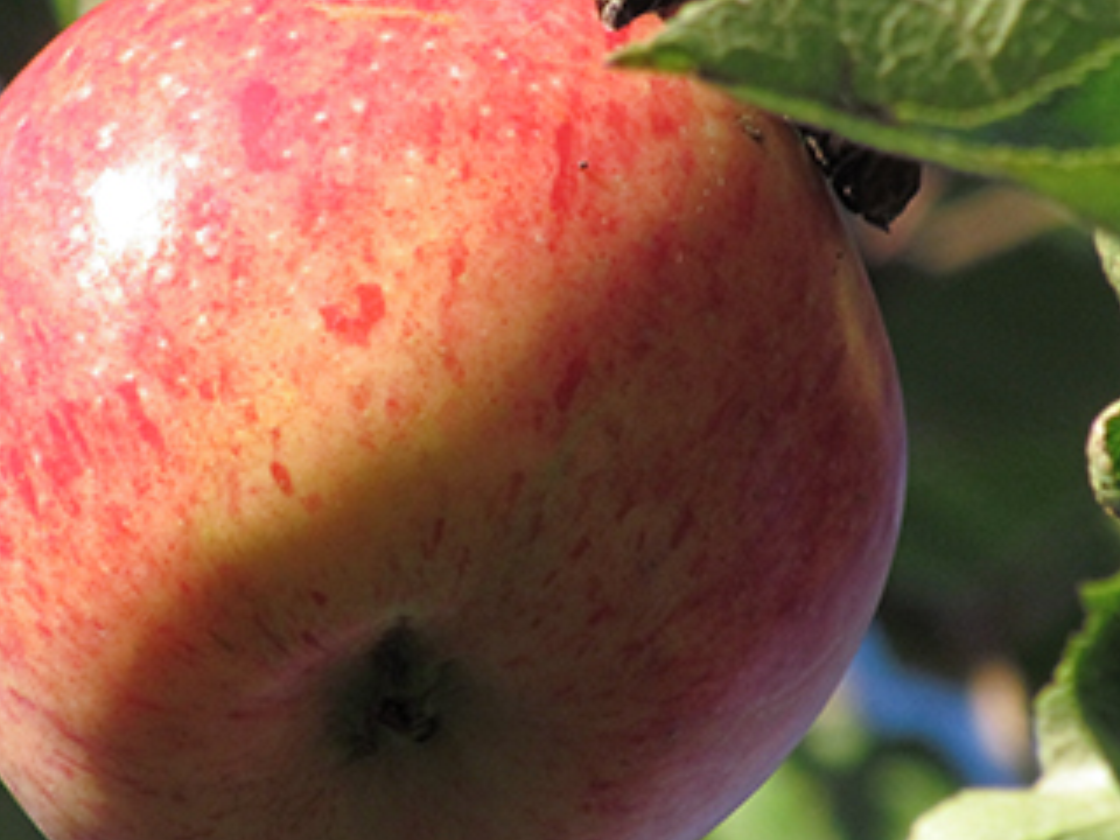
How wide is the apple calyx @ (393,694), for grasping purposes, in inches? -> 0.3 inches or so.
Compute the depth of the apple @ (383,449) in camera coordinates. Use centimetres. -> About 21.5 centimetres from the camera.
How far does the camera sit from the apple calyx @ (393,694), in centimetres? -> Close to 24.0 centimetres.
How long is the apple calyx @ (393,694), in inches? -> My estimate is 0.4 inches.
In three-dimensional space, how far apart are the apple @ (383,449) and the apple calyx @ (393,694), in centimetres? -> Around 3.1 centimetres, point to point.
